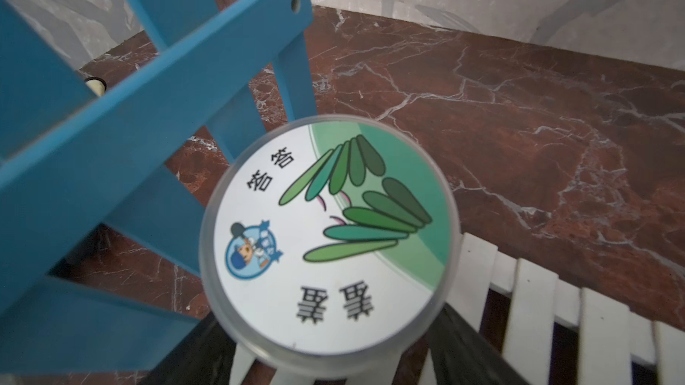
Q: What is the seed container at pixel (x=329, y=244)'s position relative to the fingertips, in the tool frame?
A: 0.1 centimeters to the left / 3.5 centimeters up / 0.5 centimeters back.
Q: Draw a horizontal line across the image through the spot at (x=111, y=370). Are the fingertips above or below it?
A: Above.
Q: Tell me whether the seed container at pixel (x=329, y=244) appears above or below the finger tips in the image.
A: Above.
